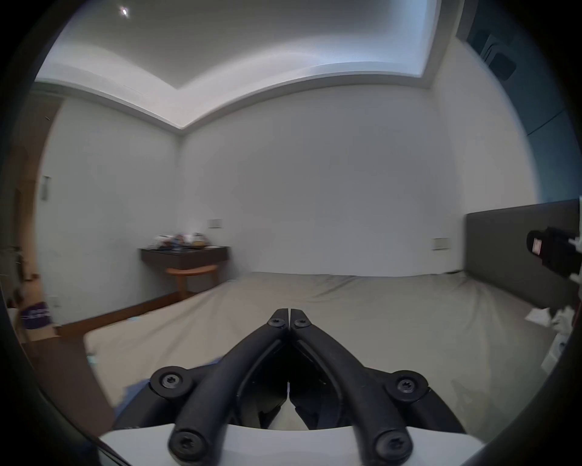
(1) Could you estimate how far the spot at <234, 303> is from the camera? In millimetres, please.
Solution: It's about 886 millimetres away.
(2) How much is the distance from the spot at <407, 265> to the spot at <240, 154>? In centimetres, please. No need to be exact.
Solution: They're about 191 centimetres apart.
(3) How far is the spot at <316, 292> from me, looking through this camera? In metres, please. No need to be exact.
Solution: The spot at <316, 292> sits about 1.05 metres away.
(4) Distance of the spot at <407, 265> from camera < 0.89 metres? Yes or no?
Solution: no
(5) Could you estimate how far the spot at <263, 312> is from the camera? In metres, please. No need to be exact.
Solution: 0.79 metres from the camera.
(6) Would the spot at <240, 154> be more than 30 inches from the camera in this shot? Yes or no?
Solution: yes
